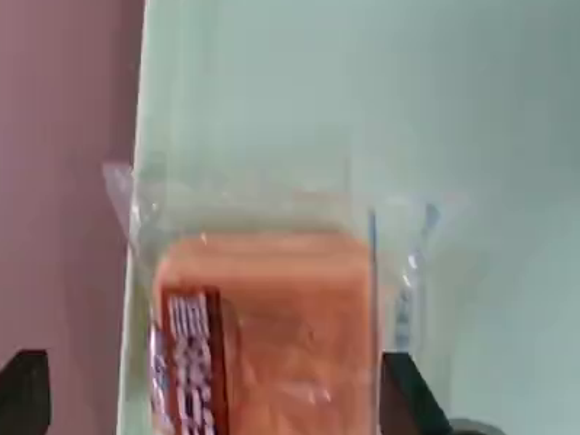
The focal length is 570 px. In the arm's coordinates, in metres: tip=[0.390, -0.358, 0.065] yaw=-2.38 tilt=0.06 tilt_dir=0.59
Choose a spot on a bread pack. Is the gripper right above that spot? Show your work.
Bread pack: pixel (268, 351)
Going straight down, the gripper lands at: (224, 339)
Offset right in the image ≈ 0.014 m
Offset up in the image ≈ -0.005 m
Image right, in the arm's axes = (cos(yaw), sin(yaw)) = (cos(-2.38), sin(-2.38)) = (-0.724, -0.690)
Image up, in the arm's axes = (-sin(yaw), cos(yaw)) = (0.690, -0.724)
Move = offset right × image right + offset up × image up = 0.014 × (-0.724, -0.690) + (-0.005) × (0.690, -0.724) = (-0.014, -0.006) m
Target = tip + move = (0.390, -0.358) + (-0.014, -0.006) = (0.376, -0.364) m
Length of the move = √((-0.014)² + (-0.006)²) = 0.015 m
Lined up (within 0.02 m)? 0.015 < 0.02, so yes
